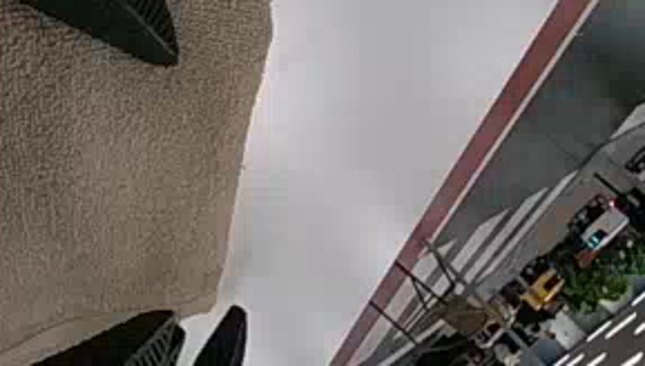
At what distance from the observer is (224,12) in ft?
0.68

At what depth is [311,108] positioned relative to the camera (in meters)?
0.29

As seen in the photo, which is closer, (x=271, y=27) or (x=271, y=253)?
(x=271, y=27)

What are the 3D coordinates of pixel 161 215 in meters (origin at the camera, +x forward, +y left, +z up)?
(0.277, 0.088, -0.018)

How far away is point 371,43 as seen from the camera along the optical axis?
27.9cm

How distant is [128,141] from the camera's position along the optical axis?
0.23 metres

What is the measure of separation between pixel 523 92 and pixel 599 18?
65.9cm

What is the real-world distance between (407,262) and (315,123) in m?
3.54

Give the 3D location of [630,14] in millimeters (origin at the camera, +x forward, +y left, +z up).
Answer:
(3142, -2132, 1171)

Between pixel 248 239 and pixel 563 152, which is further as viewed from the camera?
pixel 563 152

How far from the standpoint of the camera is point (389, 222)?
50.7cm

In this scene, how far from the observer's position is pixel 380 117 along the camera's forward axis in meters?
0.34

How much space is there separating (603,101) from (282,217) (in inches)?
187.34

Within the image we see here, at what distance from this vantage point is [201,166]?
26.8 centimetres

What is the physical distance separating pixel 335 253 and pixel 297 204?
0.13 metres

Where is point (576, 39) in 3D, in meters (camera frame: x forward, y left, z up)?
(2.876, -1.590, 0.902)

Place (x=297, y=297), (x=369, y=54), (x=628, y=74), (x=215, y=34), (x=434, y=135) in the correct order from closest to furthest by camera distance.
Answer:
1. (x=215, y=34)
2. (x=369, y=54)
3. (x=434, y=135)
4. (x=297, y=297)
5. (x=628, y=74)

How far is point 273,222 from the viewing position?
357mm

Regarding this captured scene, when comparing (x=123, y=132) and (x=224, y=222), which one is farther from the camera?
(x=224, y=222)

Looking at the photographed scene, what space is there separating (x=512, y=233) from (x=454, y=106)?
230.09 inches

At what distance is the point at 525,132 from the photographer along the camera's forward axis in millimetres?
3493

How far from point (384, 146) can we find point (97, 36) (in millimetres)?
236

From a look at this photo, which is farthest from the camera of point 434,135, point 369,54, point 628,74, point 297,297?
point 628,74
